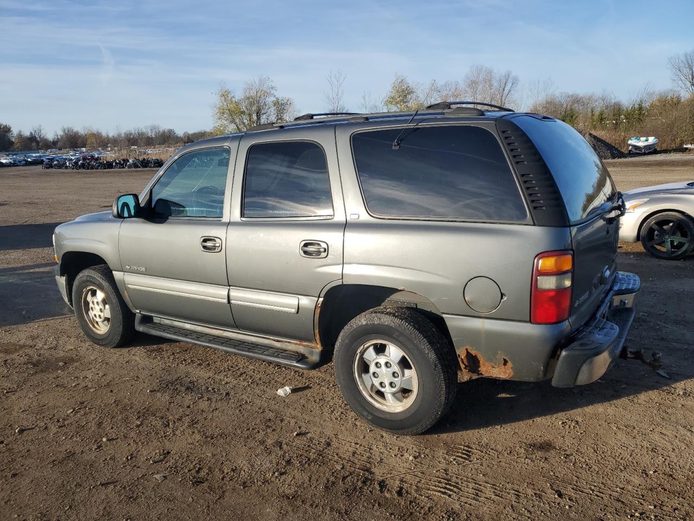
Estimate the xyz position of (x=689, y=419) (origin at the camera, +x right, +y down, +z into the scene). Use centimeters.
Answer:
(225, 104, 372)

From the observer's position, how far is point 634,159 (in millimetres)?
34219

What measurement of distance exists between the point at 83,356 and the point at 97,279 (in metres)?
0.74

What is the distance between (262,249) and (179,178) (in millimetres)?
1237

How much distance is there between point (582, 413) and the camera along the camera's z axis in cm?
386

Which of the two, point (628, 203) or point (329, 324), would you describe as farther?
point (628, 203)

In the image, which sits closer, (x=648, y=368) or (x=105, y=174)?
(x=648, y=368)

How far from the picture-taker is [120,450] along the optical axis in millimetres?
3600

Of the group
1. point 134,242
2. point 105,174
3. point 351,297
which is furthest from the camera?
point 105,174

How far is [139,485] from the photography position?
126 inches

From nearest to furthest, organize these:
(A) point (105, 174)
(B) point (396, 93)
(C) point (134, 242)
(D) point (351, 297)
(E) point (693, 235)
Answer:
1. (D) point (351, 297)
2. (C) point (134, 242)
3. (E) point (693, 235)
4. (B) point (396, 93)
5. (A) point (105, 174)

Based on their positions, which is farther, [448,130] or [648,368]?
[648,368]

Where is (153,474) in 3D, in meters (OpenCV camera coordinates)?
(-1.14, 1.26, 3.33)

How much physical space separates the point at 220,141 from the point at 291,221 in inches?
42.6

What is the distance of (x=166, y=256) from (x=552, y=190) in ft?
10.1

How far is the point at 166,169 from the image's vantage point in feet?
16.0

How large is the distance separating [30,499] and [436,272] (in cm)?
261

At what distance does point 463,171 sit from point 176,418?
2.59 metres

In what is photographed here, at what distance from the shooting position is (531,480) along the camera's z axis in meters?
3.14

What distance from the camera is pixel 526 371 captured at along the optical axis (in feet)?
10.8

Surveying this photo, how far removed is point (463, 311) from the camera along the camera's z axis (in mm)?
3355

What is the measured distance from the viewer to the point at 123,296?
5.11 m

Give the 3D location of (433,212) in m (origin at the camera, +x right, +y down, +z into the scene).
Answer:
(0.53, -0.29, 3.47)
